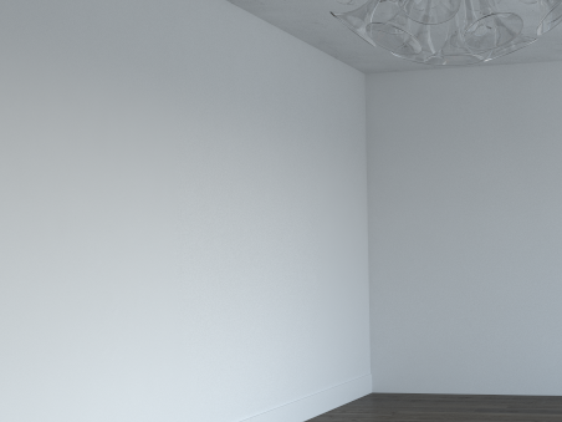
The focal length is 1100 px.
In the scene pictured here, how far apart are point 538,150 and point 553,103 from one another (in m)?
0.46

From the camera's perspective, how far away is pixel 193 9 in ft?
24.7

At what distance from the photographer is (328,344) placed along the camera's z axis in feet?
32.5

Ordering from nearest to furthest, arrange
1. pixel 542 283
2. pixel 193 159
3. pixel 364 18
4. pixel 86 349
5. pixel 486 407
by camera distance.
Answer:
pixel 364 18
pixel 86 349
pixel 193 159
pixel 486 407
pixel 542 283

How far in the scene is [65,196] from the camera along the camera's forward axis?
19.7 ft

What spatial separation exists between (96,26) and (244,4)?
2.02 meters

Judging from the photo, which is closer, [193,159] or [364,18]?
[364,18]

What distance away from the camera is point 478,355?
420 inches

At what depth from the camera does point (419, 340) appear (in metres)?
10.9

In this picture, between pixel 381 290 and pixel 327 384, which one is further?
pixel 381 290

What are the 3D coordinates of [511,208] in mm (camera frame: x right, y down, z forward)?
(2245, -26, 10601)

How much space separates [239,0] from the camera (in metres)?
8.05

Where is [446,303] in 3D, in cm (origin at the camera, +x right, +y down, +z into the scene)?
(164, 91, 1080)

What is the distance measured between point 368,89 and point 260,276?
3385 millimetres

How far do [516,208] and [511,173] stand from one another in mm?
344

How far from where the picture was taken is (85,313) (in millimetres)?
6138

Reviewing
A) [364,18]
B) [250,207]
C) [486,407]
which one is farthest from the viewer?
[486,407]

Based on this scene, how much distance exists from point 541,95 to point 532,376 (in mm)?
2725

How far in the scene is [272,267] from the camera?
8708 millimetres

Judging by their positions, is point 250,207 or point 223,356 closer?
point 223,356

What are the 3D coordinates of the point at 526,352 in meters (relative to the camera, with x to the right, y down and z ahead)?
(2.38, 1.37, 10.50)

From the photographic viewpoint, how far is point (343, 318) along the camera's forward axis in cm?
1032

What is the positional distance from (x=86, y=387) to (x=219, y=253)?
1904 millimetres
